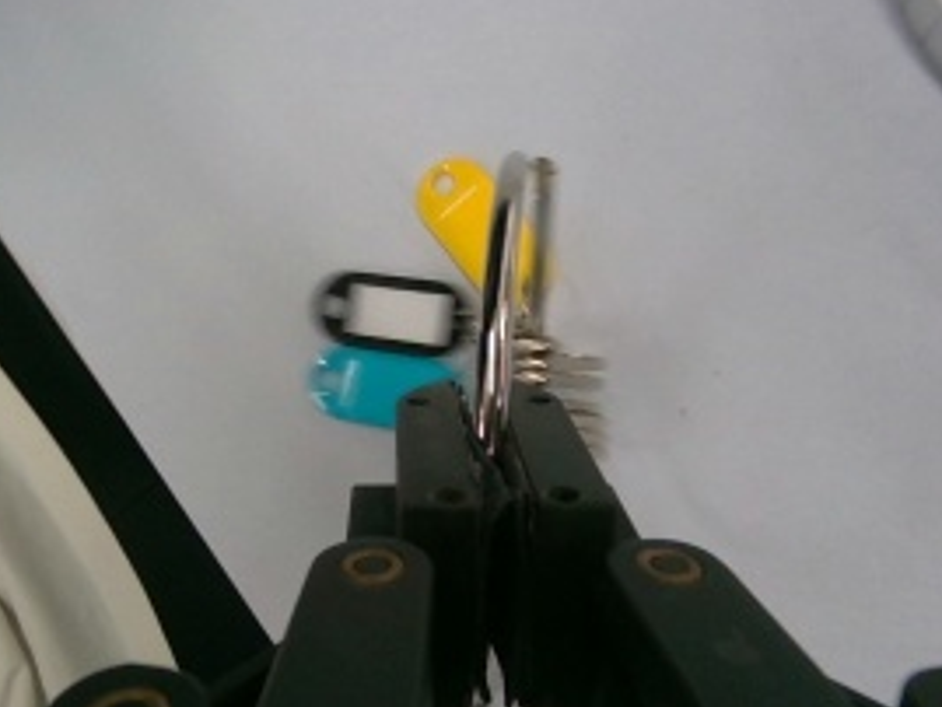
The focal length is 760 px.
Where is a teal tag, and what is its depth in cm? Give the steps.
Position in the image: (369, 390)
Edge pixels: (378, 424), (388, 351)
Size in pixels = √((388 - 378)² + (424 - 351)²) = 74 px
Actual size ≈ 2.2 cm
Depth = focal length × actual size / size in pixels = 760 × 2.2 / 74 = 22.6 cm
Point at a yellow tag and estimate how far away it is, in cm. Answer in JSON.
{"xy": [463, 215], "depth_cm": 21.5}
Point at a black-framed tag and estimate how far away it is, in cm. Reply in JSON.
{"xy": [393, 313], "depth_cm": 22.1}
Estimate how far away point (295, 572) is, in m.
0.238
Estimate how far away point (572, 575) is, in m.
0.079
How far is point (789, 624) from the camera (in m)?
0.201
